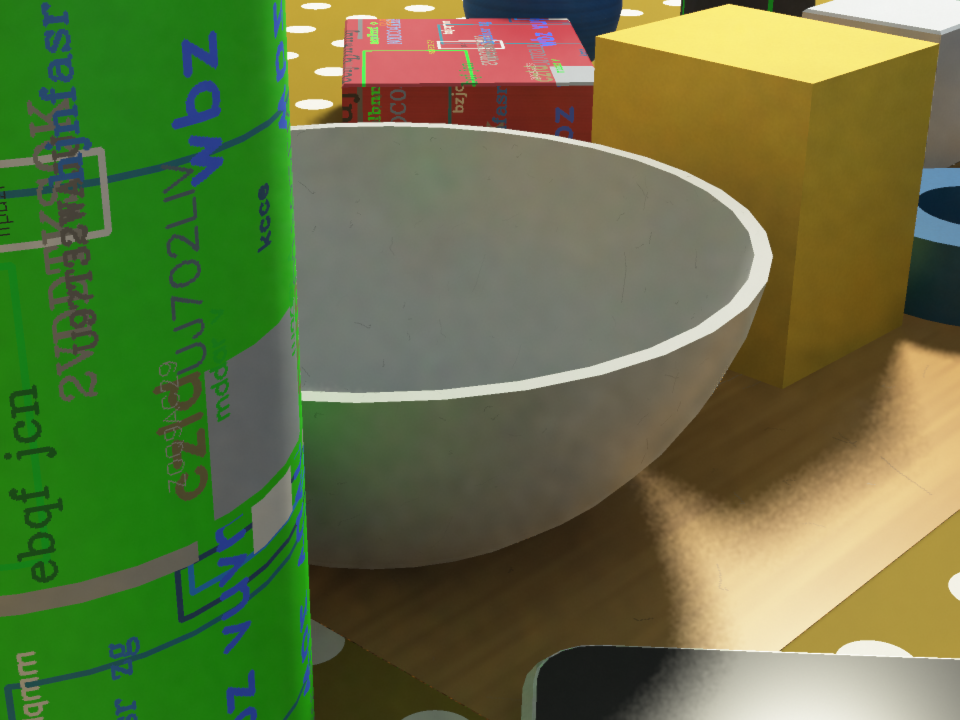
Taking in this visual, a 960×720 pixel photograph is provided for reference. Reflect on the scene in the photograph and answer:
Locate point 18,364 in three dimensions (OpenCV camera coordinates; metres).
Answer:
(-0.041, 0.000, 0.141)

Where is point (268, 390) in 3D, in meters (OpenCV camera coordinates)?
(-0.022, 0.003, 0.165)

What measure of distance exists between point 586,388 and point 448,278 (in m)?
0.113

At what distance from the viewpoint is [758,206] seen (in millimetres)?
317

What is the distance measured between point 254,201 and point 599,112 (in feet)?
0.638

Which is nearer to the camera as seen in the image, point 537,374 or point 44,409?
point 44,409

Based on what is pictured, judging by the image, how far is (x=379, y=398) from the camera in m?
0.210

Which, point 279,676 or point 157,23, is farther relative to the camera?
point 279,676

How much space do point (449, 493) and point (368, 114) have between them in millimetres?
240

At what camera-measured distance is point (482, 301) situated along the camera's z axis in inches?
12.74

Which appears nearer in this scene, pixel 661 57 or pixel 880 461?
pixel 880 461

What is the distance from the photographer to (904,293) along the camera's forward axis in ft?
1.163

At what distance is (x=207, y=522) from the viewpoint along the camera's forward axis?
0.160 meters

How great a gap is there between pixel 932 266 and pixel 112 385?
0.825 feet

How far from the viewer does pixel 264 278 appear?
0.525 feet

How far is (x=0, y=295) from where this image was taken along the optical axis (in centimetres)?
13.8

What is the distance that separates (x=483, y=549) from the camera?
246 millimetres
